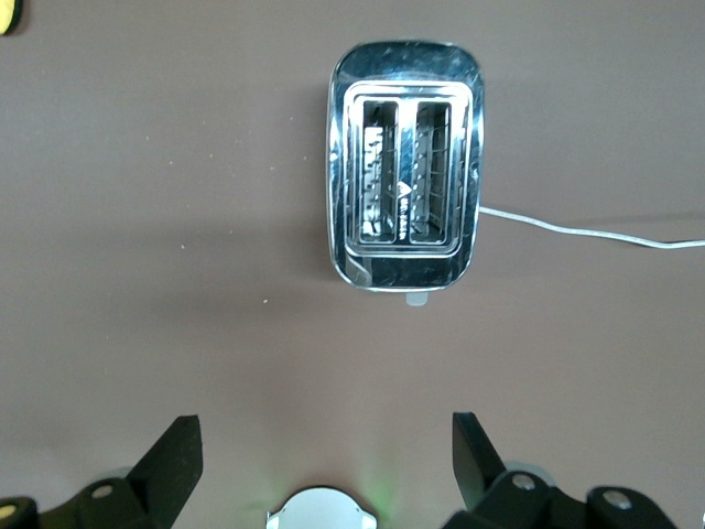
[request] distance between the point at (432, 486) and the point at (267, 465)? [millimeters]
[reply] 281 mm.
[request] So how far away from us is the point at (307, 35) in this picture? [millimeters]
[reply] 552 mm.
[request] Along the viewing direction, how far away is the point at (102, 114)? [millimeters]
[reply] 573 mm.
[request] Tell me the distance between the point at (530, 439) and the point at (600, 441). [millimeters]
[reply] 119 mm.
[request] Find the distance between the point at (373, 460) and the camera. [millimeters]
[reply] 706 mm.
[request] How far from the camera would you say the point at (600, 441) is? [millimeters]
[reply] 701 mm.
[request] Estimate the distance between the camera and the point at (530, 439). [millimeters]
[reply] 699 mm.
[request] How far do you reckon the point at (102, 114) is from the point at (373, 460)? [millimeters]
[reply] 661 mm.
